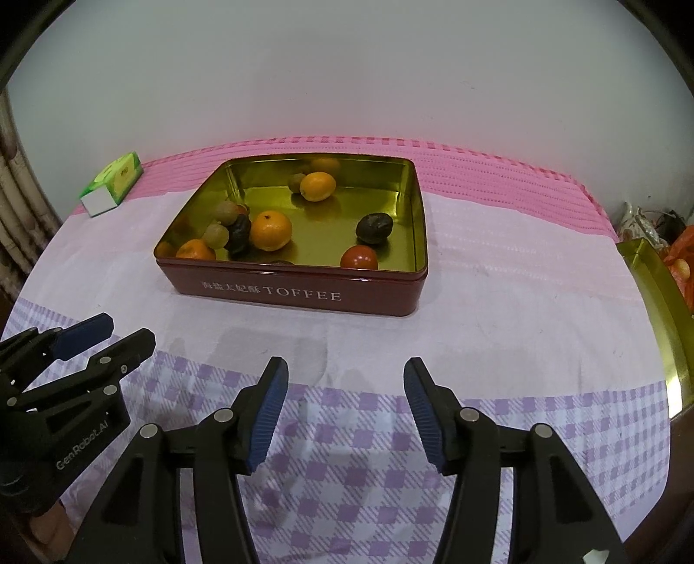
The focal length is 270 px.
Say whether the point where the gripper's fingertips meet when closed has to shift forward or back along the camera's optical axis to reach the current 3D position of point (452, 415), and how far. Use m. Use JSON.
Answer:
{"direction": "back", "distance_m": 0.054}

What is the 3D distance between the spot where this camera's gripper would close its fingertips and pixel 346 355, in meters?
0.064

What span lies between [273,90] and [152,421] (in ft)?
1.608

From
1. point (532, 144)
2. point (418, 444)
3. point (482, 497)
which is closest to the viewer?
point (482, 497)

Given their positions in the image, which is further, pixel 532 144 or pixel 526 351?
pixel 532 144

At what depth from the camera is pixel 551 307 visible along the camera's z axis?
8.21 inches

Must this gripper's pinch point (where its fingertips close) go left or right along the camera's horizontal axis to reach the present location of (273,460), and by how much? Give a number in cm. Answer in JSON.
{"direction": "left", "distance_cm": 4.8}

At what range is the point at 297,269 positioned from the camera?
17.9 centimetres

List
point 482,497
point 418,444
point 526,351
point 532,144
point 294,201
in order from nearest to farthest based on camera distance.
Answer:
point 482,497 < point 418,444 < point 526,351 < point 294,201 < point 532,144

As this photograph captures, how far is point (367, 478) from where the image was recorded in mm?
141

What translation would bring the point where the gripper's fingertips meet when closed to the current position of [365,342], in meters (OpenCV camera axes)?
(0.014, 0.000, 0.069)

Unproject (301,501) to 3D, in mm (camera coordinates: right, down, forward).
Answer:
(-28, 133, 132)

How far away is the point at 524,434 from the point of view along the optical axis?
64 mm

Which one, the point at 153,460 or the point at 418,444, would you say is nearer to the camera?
the point at 153,460

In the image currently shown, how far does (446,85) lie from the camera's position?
0.304 meters

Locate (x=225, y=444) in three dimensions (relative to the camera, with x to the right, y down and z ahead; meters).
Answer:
(-0.034, 0.043, 0.063)

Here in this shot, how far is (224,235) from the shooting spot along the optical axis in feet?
0.729

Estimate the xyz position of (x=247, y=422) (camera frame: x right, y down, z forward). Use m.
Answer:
(-0.031, 0.040, 0.073)

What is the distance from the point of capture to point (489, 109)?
31.6cm

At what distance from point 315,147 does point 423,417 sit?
42.5cm

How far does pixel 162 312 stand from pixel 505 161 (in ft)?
1.783

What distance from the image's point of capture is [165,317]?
0.701 feet

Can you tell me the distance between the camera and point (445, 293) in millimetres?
222

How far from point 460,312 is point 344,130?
36.6 centimetres

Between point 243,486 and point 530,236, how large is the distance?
0.381 meters

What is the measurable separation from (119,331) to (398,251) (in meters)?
0.301
